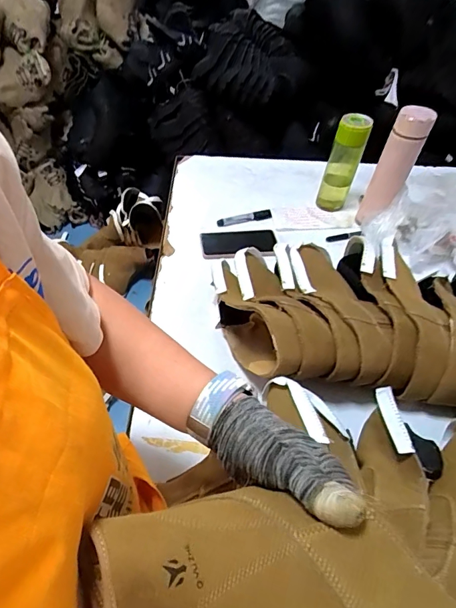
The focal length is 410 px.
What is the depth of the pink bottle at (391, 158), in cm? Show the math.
Edges: (421, 106), (362, 227)
Actual size ≈ 28.2 cm
Size in the image = √((421 - 362)² + (227 - 106)²) = 135 px
Depth = focal length × actual size / size in the image = 410 × 28.2 / 135 = 85.6 cm
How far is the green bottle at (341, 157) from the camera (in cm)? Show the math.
Edges: (359, 113), (327, 211)
Actual size ≈ 23.2 cm
Size in the image = √((359 - 327)² + (211 - 113)²) = 103 px
Depth = focal length × actual size / size in the image = 410 × 23.2 / 103 = 92.3 cm
